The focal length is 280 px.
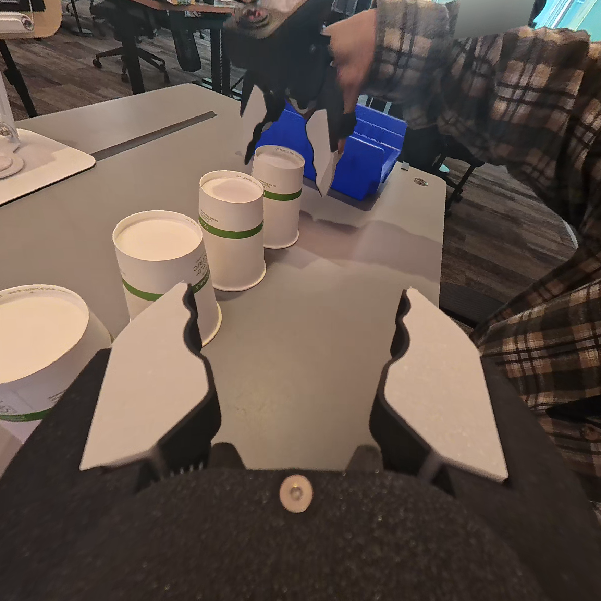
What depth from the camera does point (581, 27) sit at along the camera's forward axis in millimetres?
3760

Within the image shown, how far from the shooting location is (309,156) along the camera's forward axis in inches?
20.66

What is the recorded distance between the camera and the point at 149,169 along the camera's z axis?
1.520ft

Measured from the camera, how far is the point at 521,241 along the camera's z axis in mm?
2213

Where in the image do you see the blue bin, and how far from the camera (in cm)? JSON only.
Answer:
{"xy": [365, 159], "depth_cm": 48.1}

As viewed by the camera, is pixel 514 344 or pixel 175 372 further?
pixel 514 344

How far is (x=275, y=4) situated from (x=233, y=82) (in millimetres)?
4050

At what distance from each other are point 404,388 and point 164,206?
0.436m

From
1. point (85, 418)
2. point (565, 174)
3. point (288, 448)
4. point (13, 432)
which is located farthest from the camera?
point (565, 174)

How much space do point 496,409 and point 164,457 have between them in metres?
0.080

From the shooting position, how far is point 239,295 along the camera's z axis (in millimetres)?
332

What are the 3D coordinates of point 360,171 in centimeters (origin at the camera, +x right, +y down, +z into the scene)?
(10.8, -23.1, 49.9)

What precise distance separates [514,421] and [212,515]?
70 mm

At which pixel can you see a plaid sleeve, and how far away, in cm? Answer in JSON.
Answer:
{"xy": [504, 117], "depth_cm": 30.0}

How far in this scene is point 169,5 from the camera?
5.543 feet

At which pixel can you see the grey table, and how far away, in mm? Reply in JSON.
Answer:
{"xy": [344, 330], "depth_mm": 329}

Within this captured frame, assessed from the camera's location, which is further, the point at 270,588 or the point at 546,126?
the point at 546,126

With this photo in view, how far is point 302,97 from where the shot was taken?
28.3 cm

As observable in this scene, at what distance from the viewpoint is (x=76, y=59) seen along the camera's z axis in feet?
9.058

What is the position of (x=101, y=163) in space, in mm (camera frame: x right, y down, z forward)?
(-320, -219, 444)
